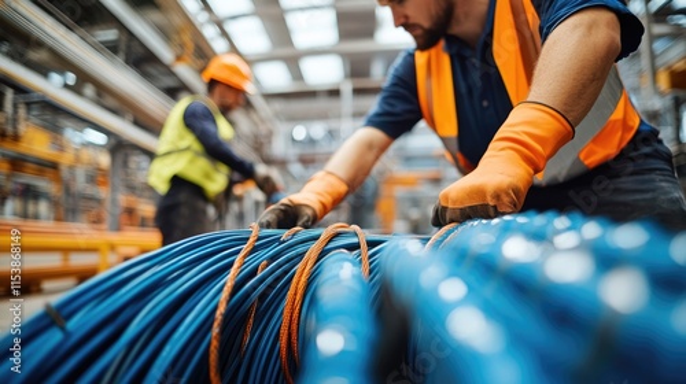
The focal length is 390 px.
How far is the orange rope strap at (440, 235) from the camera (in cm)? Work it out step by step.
Opposite edges: (425, 248), (456, 222)
Physical size ~ 6.6 cm
Apparent size = sqrt((456 - 425)**2 + (248 - 222)**2) = 40 px
Distance = focal length * physical size / apparent size = 390 * 6.6 / 40 = 64.3 cm
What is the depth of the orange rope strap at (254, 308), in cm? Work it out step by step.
Opposite edges: (265, 260), (241, 355)
Physical size ~ 15.9 cm
Apparent size = sqrt((265 - 241)**2 + (355 - 260)**2) = 98 px
Distance = focal length * physical size / apparent size = 390 * 15.9 / 98 = 63.3 cm
